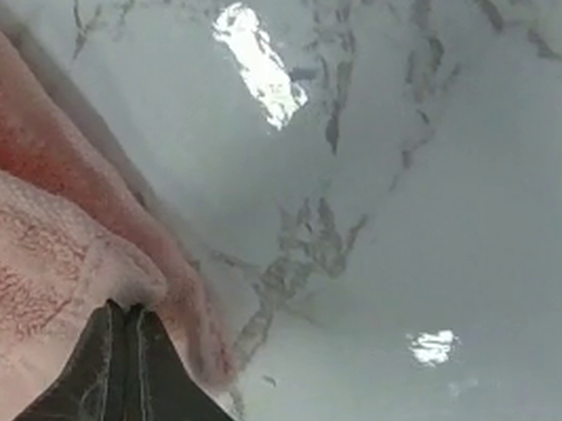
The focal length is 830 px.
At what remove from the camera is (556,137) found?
0.123 meters

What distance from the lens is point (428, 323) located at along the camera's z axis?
142mm

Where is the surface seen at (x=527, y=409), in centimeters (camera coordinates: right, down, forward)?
(4.0, 3.3, 14.3)

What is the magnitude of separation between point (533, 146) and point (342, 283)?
0.038m

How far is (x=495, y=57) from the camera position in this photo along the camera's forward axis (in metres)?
0.121

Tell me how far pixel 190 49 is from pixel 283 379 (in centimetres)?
6.4

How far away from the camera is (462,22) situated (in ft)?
0.395

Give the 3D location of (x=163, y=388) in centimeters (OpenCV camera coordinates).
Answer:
(-1.5, 2.2, 10.2)

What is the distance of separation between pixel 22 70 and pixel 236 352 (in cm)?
6.6

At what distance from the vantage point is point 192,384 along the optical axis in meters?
0.105

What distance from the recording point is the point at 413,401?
5.86 inches

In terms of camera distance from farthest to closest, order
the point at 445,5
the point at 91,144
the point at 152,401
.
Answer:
1. the point at 91,144
2. the point at 445,5
3. the point at 152,401

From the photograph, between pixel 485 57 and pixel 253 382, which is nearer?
pixel 485 57

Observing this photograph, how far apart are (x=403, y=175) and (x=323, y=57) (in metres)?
0.022

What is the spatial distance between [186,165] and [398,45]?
0.136 ft

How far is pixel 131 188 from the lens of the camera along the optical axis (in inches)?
5.85

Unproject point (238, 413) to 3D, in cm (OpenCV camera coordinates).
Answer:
(-0.8, 4.0, 16.2)

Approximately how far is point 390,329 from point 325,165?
3.1 centimetres

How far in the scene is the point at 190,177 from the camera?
0.144 meters

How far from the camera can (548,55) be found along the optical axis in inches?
4.69

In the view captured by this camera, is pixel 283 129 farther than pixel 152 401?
Yes

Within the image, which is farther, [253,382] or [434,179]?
[253,382]

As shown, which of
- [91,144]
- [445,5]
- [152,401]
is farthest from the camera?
[91,144]
